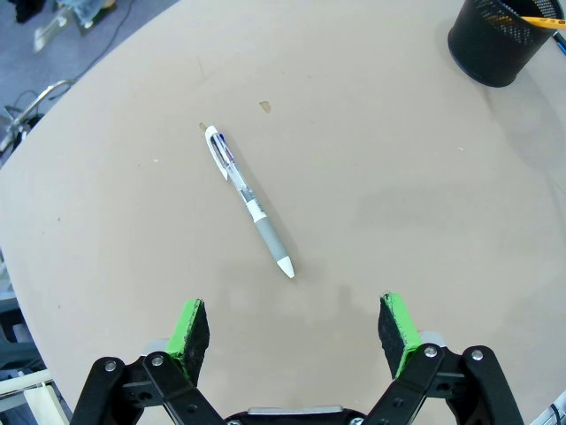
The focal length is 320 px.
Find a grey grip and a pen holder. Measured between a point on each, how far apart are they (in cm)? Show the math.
Grey grip: pixel (266, 229), depth ≈ 24.5 cm
Pen holder: pixel (492, 42), depth ≈ 18.5 cm
Difference in the image plane ≈ 22.8 cm
Depth difference = 24.5 - 18.5 = 6.0 cm
Total distance = sqrt(difference in the image plane^2 + depth difference^2) = sqrt(22.8^2 + 6.0^2) = 23.6 cm
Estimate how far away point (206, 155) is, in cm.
26.7
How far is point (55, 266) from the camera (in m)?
0.28
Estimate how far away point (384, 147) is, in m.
0.25
